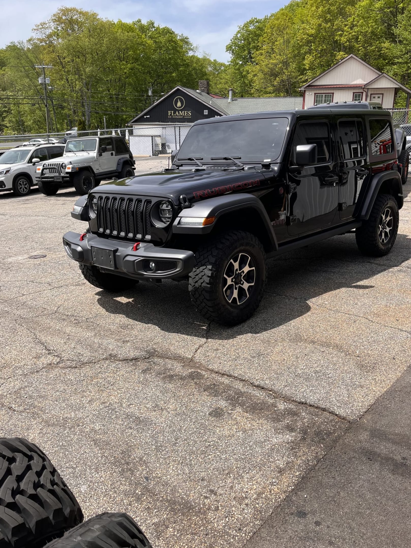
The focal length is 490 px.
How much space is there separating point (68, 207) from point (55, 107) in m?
65.2

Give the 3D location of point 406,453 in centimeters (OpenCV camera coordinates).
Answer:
(110, 98, 267)

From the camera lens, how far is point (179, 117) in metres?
48.4

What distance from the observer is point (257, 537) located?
2.16 metres

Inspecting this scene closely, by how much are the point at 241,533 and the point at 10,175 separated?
16611mm

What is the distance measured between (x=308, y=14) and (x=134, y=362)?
63900mm

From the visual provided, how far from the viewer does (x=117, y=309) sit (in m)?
5.07

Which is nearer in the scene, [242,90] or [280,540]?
[280,540]

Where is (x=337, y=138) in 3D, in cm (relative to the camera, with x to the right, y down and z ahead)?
(156, -161, 572)

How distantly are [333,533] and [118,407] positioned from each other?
62.9 inches

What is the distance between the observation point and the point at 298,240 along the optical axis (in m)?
5.35

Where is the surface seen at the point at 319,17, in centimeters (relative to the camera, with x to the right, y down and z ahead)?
(1298, -2922, 5500)

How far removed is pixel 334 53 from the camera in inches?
2148

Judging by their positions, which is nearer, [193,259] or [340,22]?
[193,259]

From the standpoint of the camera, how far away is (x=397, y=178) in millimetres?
6736

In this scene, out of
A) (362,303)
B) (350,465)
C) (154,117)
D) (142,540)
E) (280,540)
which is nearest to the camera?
(142,540)

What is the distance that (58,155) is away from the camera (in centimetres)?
1803

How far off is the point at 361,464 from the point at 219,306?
6.33 feet

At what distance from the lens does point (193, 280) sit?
4.20 m

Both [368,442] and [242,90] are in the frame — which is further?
[242,90]

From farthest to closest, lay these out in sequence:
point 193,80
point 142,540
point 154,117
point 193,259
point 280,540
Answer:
point 193,80
point 154,117
point 193,259
point 280,540
point 142,540

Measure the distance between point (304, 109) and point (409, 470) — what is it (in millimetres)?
3879

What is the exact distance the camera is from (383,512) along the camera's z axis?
2.26m
